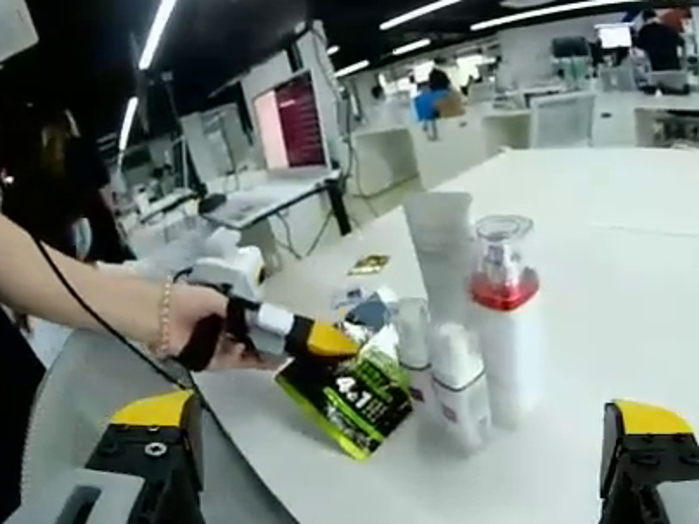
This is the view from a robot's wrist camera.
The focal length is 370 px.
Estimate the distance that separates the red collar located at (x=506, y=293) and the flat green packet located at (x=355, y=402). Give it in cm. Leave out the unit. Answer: 17.0
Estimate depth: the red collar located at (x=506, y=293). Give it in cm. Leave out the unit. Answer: 20.9
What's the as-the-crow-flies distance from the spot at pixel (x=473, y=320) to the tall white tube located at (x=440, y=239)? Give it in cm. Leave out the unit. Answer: 6.0
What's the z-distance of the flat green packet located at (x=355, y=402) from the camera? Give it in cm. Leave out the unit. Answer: 30.7
